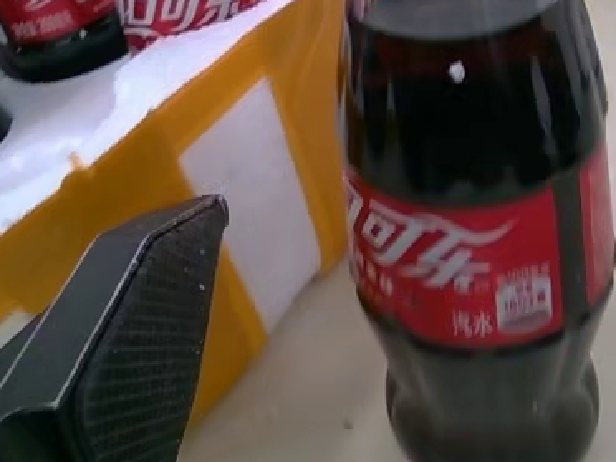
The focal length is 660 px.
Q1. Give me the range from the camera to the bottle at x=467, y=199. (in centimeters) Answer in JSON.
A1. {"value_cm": 10.2}

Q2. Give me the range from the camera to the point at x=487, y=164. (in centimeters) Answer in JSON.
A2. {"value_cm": 9.9}

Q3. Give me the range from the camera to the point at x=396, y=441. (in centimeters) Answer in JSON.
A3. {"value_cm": 18.6}

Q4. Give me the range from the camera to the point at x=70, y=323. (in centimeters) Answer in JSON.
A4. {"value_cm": 6.7}

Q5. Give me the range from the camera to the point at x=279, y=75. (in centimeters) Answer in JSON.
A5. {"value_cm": 17.1}

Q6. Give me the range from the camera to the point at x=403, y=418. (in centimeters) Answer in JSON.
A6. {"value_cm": 17.4}

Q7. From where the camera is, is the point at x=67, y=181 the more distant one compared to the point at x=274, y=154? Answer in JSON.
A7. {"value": false}

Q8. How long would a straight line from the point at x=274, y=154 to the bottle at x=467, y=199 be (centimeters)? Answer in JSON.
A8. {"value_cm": 8.5}

